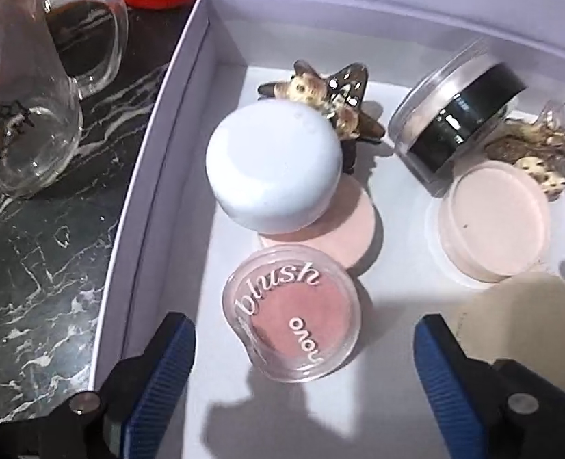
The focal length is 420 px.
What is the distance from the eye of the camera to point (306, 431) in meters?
0.15

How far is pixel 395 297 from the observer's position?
16.5 centimetres

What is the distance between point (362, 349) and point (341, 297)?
3.6 centimetres

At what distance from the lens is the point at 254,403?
15.0cm

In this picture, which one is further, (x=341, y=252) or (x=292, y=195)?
(x=341, y=252)

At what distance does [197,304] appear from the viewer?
0.532 ft

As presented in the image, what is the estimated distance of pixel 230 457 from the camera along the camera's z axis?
143 mm

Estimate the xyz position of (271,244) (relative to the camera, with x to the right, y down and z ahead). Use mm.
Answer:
(-4, 5, 155)

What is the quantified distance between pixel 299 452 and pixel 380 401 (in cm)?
3.7

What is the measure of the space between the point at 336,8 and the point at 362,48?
2.5cm

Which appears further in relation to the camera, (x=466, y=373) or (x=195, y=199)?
(x=195, y=199)

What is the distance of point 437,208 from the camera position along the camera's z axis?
0.18 metres

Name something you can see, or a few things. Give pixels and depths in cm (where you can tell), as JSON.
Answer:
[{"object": "clear blush pot", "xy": [295, 312]}, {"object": "pale blue jar", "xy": [274, 165]}, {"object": "pink compact", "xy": [496, 223], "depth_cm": 16.2}, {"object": "black-lidded jar", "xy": [455, 117], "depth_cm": 14.6}, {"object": "pink puff", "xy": [353, 233], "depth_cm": 15.7}, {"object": "white box", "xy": [154, 124], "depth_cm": 13.8}]

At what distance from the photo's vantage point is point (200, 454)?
0.14 metres

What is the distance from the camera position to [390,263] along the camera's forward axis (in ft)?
0.56

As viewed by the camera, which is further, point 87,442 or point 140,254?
point 140,254

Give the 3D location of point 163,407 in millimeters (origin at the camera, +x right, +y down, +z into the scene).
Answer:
(-27, 40, 86)

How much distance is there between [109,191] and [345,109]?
0.11 m
